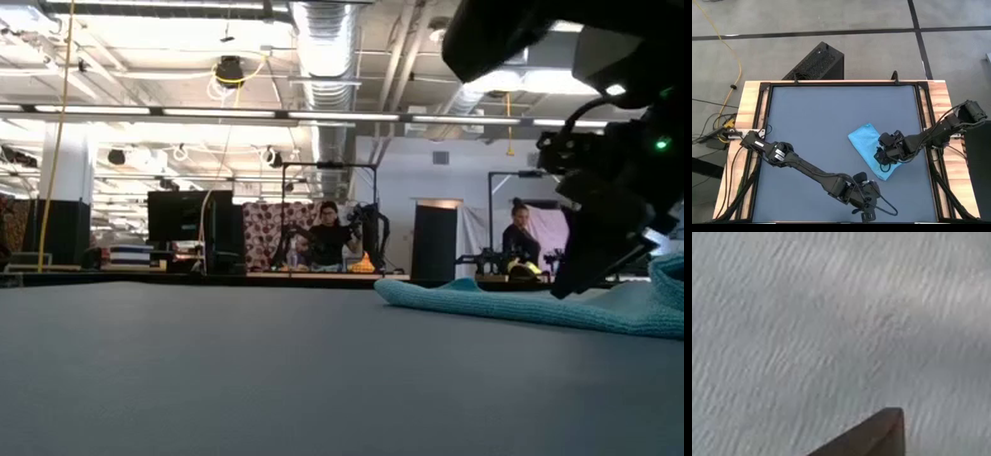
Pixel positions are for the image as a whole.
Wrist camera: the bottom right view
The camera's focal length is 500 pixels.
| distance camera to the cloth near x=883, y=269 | 15 cm |
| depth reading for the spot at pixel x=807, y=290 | 15 cm |
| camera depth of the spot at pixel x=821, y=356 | 15 cm |
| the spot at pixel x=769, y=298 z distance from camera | 15 cm |
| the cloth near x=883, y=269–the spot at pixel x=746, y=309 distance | 4 cm |
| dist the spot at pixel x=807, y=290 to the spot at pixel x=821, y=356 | 2 cm |
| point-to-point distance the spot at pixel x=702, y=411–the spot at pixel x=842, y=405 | 4 cm |
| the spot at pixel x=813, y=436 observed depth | 14 cm |
